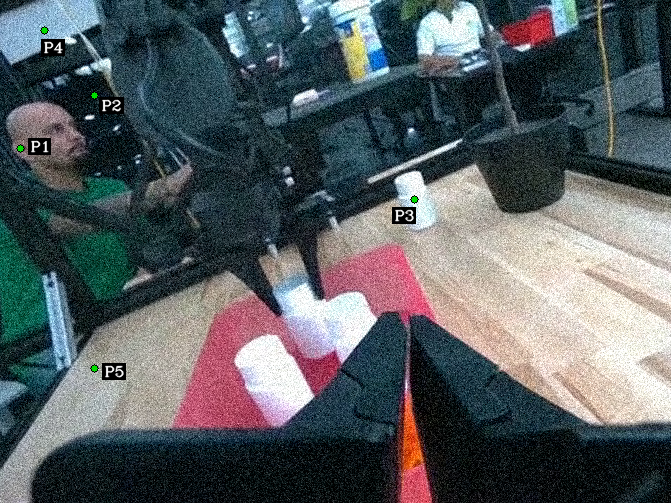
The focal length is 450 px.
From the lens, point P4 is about 145.4 inches away.
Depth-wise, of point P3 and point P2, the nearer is point P3.
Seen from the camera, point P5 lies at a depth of 25.2 inches.
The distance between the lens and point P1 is 61.3 inches.
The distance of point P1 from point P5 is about 49.6 inches.
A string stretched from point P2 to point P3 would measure 156.4 inches.
